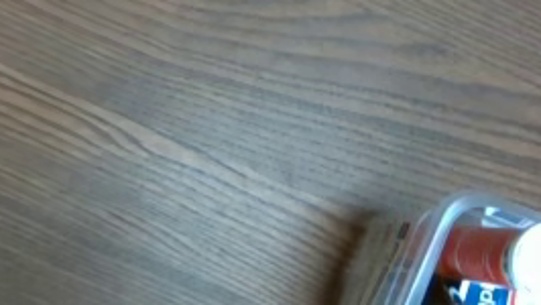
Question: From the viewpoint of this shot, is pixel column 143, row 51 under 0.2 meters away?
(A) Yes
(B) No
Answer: B

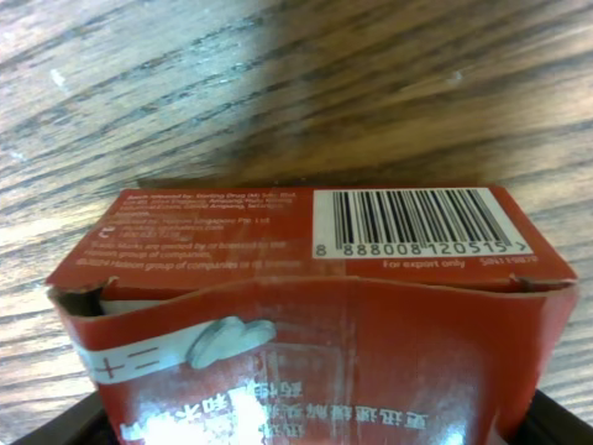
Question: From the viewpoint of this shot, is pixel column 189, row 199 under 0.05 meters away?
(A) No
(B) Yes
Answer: A

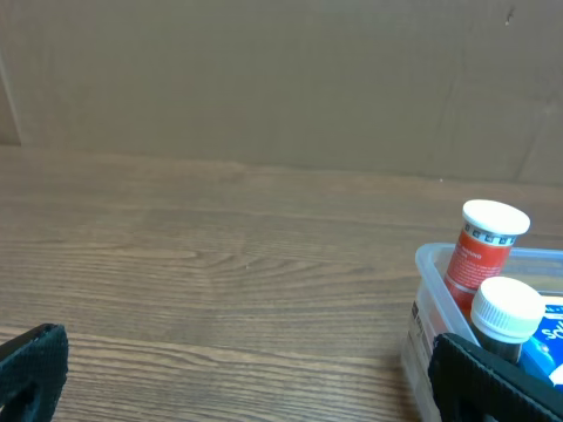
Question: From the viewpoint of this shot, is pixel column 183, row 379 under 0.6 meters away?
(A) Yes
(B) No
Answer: A

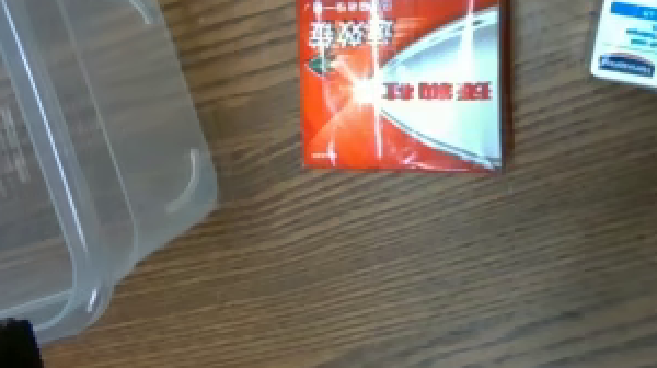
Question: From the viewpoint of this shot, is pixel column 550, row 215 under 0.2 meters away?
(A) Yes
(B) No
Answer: B

